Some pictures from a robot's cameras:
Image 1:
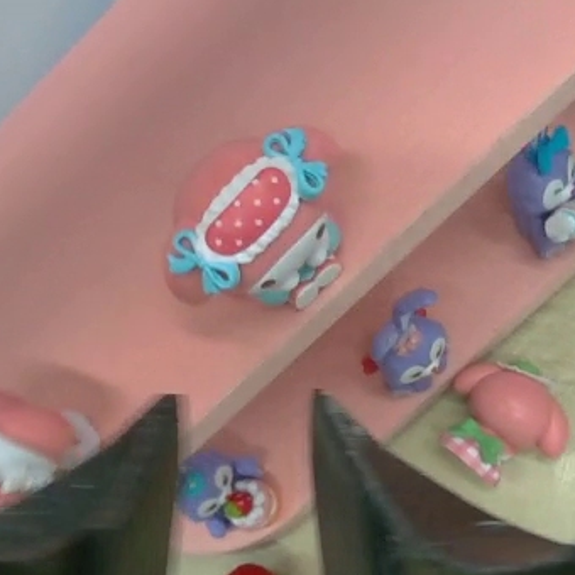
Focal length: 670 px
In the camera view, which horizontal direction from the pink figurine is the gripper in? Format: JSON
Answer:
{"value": "left"}
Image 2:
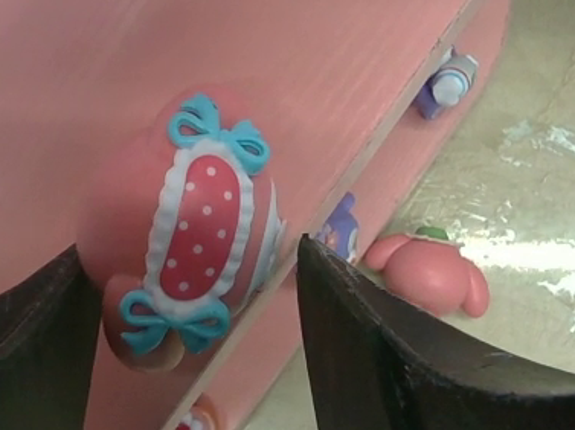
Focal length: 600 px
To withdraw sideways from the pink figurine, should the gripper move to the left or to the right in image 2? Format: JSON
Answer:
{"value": "left"}
